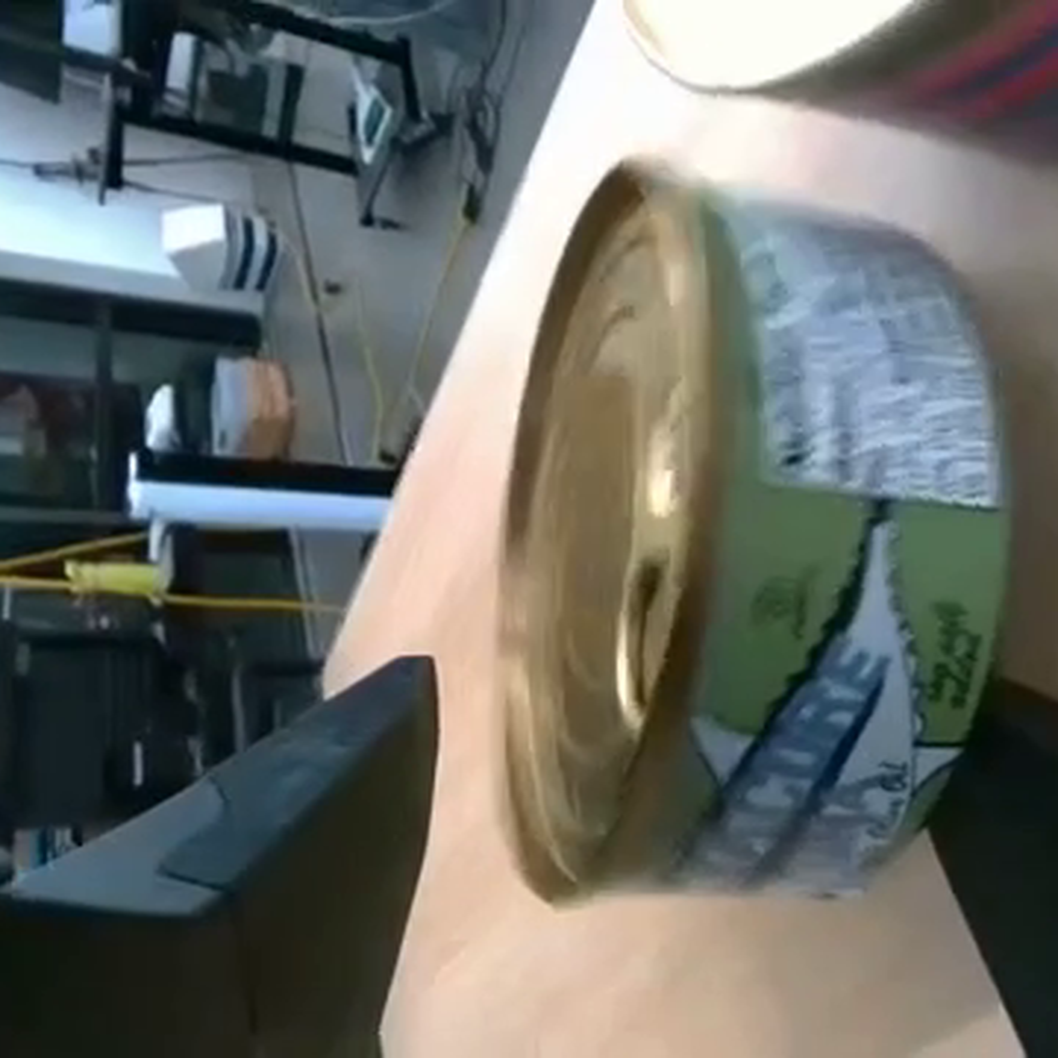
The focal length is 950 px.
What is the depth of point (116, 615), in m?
2.215
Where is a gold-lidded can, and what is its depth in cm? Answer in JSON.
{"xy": [747, 659], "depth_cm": 8.3}
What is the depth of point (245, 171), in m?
4.156
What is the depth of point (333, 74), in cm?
355.0
